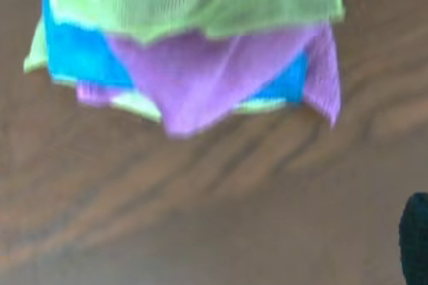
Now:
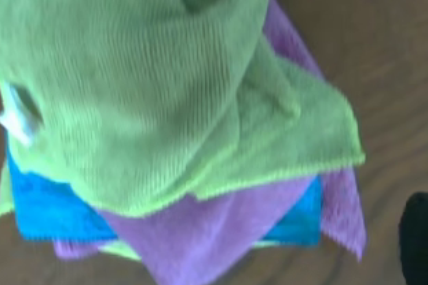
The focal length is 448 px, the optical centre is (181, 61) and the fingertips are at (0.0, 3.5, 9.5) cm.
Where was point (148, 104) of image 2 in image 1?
out of view
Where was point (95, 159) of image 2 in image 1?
out of view
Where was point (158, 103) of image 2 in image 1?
out of view
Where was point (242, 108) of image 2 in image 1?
out of view
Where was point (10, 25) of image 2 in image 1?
out of view
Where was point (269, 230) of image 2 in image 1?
[260, 90]
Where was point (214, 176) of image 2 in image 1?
[223, 12]
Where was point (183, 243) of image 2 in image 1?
[189, 80]
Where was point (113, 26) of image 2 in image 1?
out of view
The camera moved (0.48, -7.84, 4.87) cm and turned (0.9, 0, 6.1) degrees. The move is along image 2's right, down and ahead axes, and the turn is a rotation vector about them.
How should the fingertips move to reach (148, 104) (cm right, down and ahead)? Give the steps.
Same point in image 1: out of view, so can't triangulate
Depth by eye ≈ 19.6 cm
Right of the camera = (x - centre x) · depth / focal length = (148 - 181) · 19.6 / 448 = -1.4 cm
Down from the camera = (y - centre y) · depth / focal length = (104 - 61) · 19.6 / 448 = 1.9 cm
Offset = (right, down, depth) - fingertips = (-1.4, 1.9, 19.6) - (0.0, 3.5, 9.5) = (-1.4, -1.6, 10.1) cm
Would the fingertips close on that exact spot? no
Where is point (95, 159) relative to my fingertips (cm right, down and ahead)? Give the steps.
Same point in image 1: out of view, so can't triangulate
Depth by eye ≈ 21.2 cm
Right of the camera = (x - centre x) · depth / focal length = (95 - 181) · 21.2 / 448 = -4.1 cm
Down from the camera = (y - centre y) · depth / focal length = (159 - 61) · 21.2 / 448 = 4.6 cm
Offset = (right, down, depth) - fingertips = (-4.1, 4.6, 21.2) - (0.0, 3.5, 9.5) = (-4.1, 1.1, 11.7) cm
Would the fingertips close on that exact spot? no
